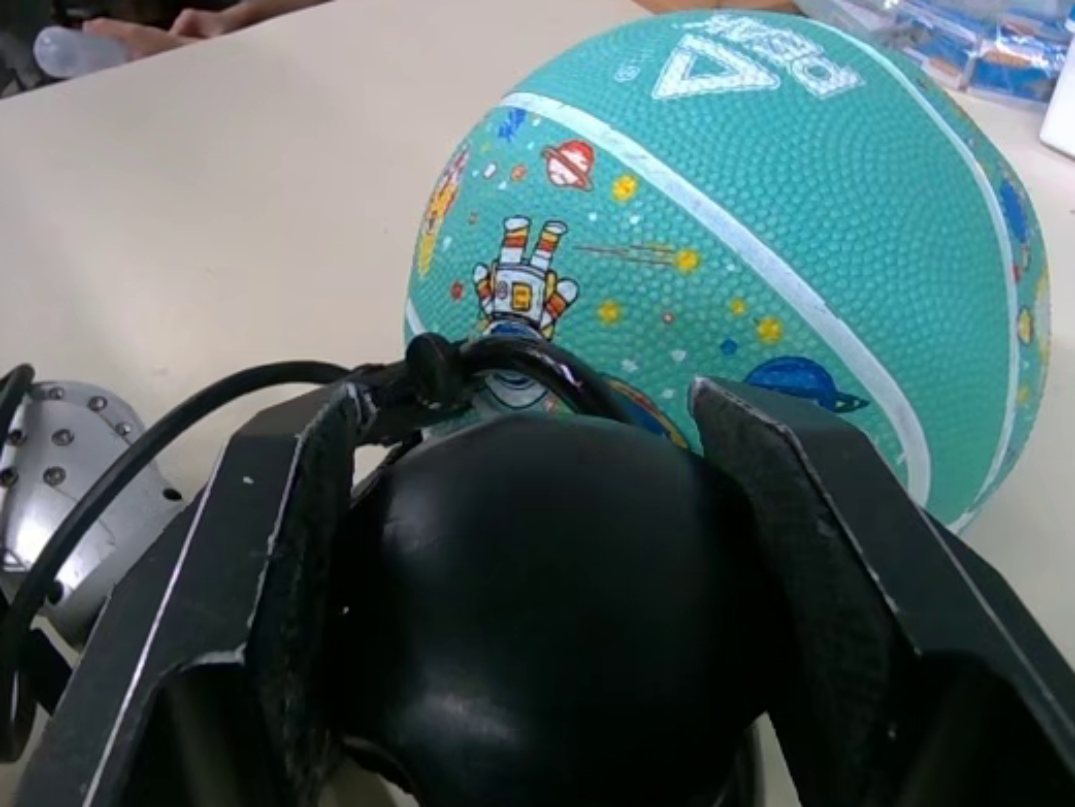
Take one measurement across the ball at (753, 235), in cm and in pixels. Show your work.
Actual size ≈ 15.1 cm
Edge pixels: (464, 139), (1050, 334)
Apparent size = sqrt((1050 - 464)^2 + (334 - 139)^2) = 618 px
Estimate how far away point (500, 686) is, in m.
0.068
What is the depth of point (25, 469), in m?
0.226
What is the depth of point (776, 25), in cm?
19.5
